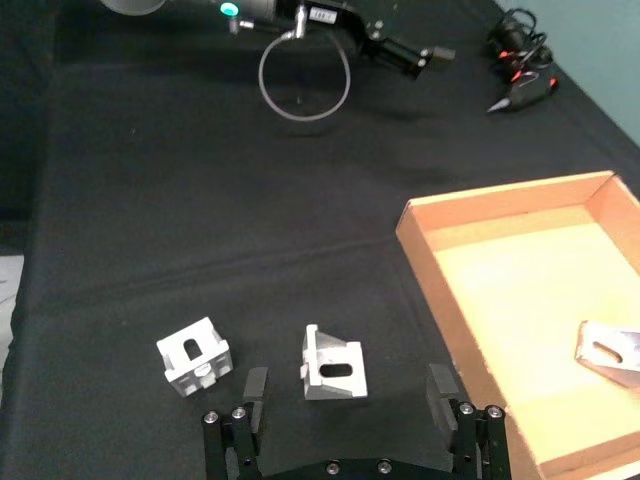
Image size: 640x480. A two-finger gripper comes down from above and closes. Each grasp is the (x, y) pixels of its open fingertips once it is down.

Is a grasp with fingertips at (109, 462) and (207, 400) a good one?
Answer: No

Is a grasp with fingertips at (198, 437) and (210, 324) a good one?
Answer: No

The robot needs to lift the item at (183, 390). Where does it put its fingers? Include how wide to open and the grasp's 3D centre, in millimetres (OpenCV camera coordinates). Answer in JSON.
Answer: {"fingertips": [[151, 409], [252, 347]], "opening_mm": 66, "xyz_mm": [-68, 81, 234]}

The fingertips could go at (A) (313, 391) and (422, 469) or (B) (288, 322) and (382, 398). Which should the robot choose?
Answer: B

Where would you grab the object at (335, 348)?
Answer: [[285, 367], [337, 367]]

